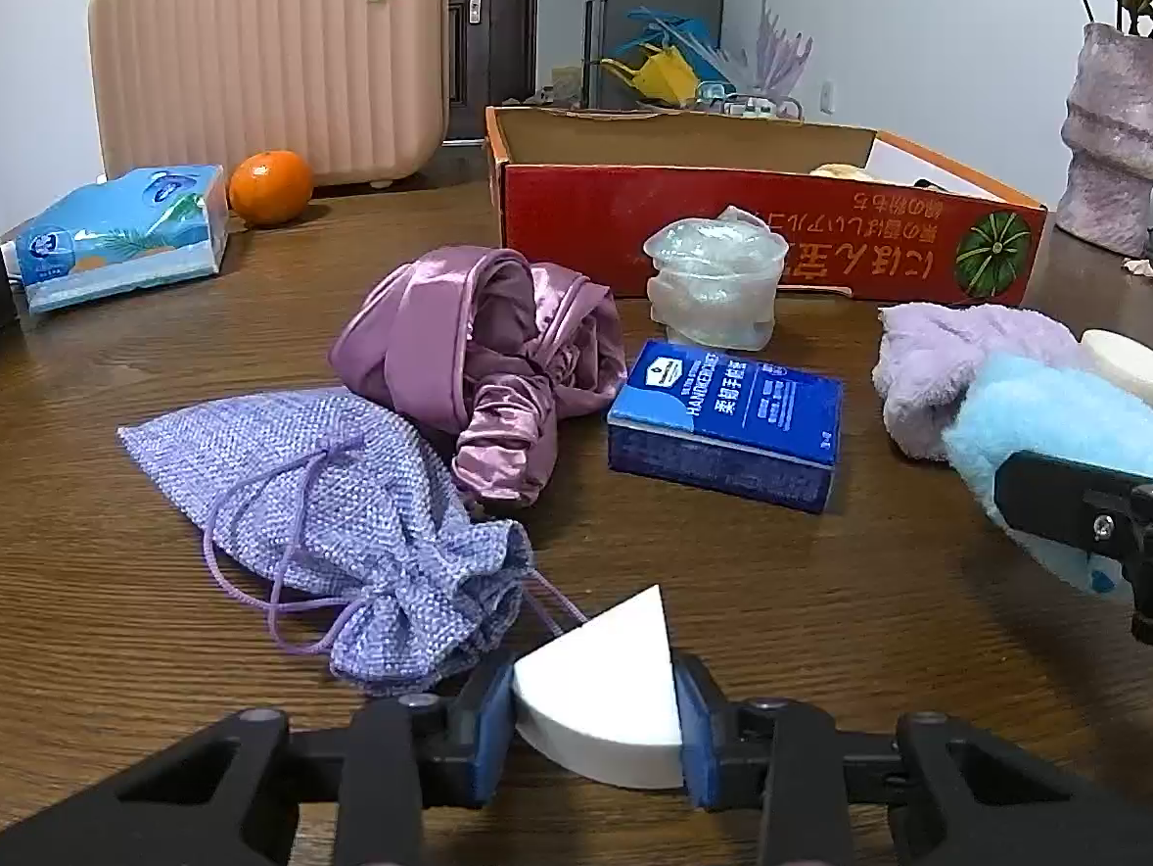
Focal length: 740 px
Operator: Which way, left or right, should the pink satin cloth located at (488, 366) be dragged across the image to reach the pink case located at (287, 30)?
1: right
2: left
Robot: 2: left
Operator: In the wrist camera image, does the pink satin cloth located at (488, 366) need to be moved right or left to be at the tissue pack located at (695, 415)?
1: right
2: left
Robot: 1: right
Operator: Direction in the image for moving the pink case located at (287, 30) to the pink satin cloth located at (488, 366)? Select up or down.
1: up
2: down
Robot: 2: down
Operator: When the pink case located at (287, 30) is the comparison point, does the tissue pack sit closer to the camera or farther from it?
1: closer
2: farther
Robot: 1: closer
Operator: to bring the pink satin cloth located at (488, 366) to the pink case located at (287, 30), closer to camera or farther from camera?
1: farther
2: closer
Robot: 1: farther
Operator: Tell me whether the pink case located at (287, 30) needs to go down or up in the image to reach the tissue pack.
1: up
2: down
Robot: 2: down
